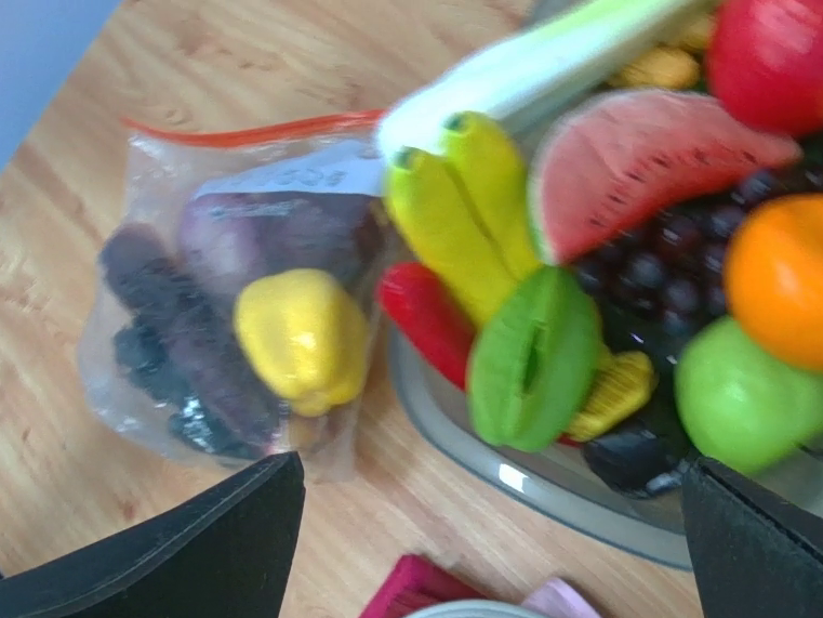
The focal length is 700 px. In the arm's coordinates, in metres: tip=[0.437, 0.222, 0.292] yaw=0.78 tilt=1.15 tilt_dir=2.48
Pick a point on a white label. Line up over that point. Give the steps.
White label: at (343, 169)
Where the gripper would land: (606, 519)
Offset right in the image ≈ -0.150 m
Offset up in the image ≈ 0.213 m
Image right, in the arm's axes = (cos(yaw), sin(yaw)) = (cos(0.78), sin(0.78)) = (0.711, 0.703)
Image up, in the arm's axes = (-sin(yaw), cos(yaw)) = (-0.703, 0.711)
Move = offset right * image right + offset up * image up = -0.150 * (0.711, 0.703) + 0.213 * (-0.703, 0.711) = (-0.256, 0.046) m
Goal = tip + move = (0.437, 0.222) + (-0.256, 0.046) = (0.181, 0.268) m
Distance to move = sqrt((-0.256)^2 + 0.046^2) = 0.260 m
Already lined up (within 0.02 m)? 0.260 >= 0.02, so no
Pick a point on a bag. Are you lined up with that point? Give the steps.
Bag: at (227, 337)
Where the gripper would land: (606, 519)
Offset right in the image ≈ -0.226 m
Offset up in the image ≈ 0.115 m
Image right, in the arm's axes = (cos(yaw), sin(yaw)) = (cos(0.78), sin(0.78)) = (0.711, 0.703)
Image up, in the arm's axes = (-sin(yaw), cos(yaw)) = (-0.703, 0.711)
Move = offset right * image right + offset up * image up = -0.226 * (0.711, 0.703) + 0.115 * (-0.703, 0.711) = (-0.242, -0.077) m
Goal = tip + move = (0.437, 0.222) + (-0.242, -0.077) = (0.195, 0.145) m
Distance to move = sqrt((-0.242)^2 + (-0.077)^2) = 0.254 m
Lined up (within 0.02 m)? 0.254 >= 0.02, so no
